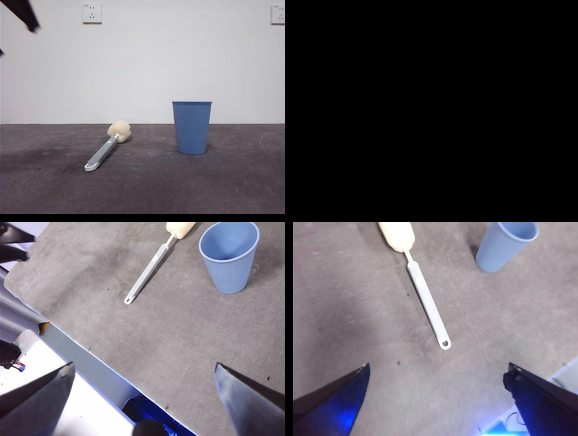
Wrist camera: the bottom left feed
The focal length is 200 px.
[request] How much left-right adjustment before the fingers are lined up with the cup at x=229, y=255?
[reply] right by 14.8 centimetres
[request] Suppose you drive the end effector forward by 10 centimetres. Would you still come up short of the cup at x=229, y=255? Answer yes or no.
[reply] yes
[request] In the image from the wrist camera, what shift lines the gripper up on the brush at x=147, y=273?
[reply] right by 0.3 centimetres and up by 2.4 centimetres
